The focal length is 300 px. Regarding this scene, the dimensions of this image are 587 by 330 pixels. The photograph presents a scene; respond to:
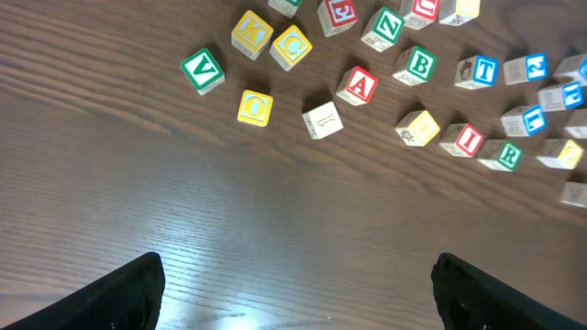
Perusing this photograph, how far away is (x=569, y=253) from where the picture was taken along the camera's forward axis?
0.434 meters

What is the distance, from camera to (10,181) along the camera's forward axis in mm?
279

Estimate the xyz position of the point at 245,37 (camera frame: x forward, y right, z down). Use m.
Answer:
(0.283, -0.048, -0.122)

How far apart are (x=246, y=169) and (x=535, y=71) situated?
0.365m

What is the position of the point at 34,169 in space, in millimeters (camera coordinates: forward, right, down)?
(282, -250, 4)

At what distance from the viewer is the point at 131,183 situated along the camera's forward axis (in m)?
0.301

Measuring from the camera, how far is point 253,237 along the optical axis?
333mm

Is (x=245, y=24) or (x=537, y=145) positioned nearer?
(x=245, y=24)

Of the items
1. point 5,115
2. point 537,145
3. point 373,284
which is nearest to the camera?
point 5,115

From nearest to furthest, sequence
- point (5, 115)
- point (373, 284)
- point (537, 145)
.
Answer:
point (5, 115) < point (373, 284) < point (537, 145)

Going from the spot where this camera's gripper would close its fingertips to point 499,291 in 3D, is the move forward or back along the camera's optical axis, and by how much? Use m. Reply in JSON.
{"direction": "back", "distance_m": 0.027}

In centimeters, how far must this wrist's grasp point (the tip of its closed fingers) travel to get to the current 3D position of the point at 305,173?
24.5

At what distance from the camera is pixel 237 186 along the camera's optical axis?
32.4 cm

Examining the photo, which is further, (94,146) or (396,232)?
(396,232)

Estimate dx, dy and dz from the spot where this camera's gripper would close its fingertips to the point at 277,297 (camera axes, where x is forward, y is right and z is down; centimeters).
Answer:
(25.0, -2.0, 12.0)

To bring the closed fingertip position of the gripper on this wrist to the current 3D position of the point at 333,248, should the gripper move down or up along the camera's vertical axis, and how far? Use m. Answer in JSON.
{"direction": "down", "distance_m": 0.066}

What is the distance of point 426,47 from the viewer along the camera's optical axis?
357mm

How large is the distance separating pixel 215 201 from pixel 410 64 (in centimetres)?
25.7

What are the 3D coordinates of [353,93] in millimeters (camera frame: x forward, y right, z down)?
(311, 60, -75)

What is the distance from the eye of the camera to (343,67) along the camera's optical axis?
337 millimetres

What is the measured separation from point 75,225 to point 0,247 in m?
0.066

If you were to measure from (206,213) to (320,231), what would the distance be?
0.428 ft

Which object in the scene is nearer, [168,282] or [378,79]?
[168,282]

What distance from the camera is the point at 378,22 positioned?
1.017 feet

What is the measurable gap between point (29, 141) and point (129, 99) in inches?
3.87

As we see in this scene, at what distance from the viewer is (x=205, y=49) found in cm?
27.7

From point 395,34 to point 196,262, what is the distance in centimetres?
32.5
